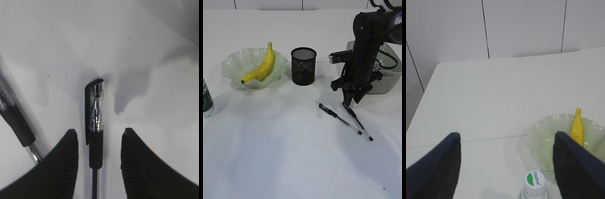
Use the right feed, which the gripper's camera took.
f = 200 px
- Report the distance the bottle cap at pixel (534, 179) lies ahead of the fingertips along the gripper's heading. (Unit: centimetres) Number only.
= 13.8
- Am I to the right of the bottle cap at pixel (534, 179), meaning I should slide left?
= no
